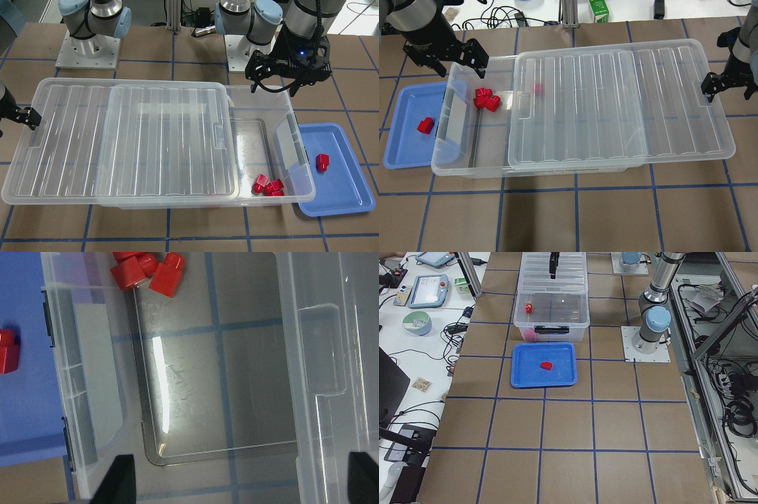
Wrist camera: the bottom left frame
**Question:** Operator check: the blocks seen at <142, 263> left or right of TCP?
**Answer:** It's left for the blocks seen at <142, 263>.

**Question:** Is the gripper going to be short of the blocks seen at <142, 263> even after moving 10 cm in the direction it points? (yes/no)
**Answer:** Yes.

